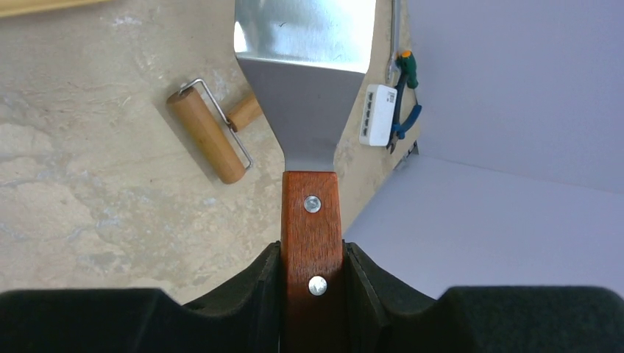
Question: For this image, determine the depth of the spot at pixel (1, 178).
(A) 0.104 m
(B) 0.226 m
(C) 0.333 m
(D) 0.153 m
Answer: B

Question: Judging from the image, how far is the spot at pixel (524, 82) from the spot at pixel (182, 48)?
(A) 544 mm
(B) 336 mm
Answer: A

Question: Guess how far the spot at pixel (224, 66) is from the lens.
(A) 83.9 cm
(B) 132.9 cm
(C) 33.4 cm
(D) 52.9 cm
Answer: C

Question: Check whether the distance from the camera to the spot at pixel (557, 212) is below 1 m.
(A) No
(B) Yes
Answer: B

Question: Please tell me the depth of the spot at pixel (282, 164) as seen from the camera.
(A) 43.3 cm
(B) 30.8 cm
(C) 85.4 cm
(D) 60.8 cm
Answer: A

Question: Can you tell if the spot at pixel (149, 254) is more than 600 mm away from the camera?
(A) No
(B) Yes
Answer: A

